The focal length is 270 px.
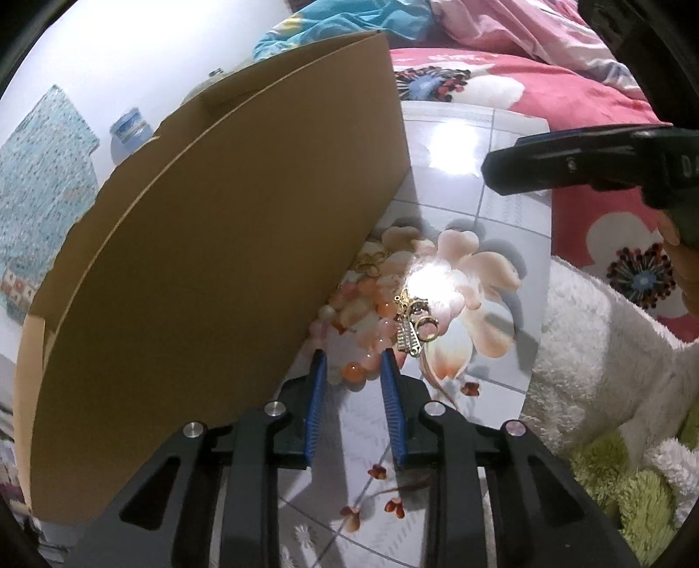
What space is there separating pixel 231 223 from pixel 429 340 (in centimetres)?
10.2

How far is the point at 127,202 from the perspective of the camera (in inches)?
7.40

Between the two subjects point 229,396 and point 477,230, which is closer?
point 229,396

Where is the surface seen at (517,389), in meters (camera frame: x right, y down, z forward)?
(0.078, 0.044, 0.101)

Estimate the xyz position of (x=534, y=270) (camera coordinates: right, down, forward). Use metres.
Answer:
(0.104, -0.014, 0.126)

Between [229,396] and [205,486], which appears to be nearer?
[205,486]

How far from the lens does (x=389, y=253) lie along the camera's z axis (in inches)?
6.23

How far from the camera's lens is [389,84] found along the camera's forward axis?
0.127 meters

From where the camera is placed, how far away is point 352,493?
99 mm

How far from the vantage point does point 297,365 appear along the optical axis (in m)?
0.138

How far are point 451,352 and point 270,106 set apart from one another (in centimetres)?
12.9

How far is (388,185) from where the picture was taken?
0.169 metres

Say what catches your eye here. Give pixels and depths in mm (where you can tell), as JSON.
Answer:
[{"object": "flower-print table", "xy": [458, 196], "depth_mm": 165}, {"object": "ring", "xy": [432, 332]}, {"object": "brown cardboard box", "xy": [218, 261], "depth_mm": 84}]

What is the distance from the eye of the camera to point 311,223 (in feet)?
0.394

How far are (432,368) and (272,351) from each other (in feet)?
0.248

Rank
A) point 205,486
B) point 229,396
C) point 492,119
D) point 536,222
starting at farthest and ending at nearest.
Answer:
point 492,119 > point 536,222 > point 229,396 > point 205,486

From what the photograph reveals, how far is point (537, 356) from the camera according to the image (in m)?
0.105
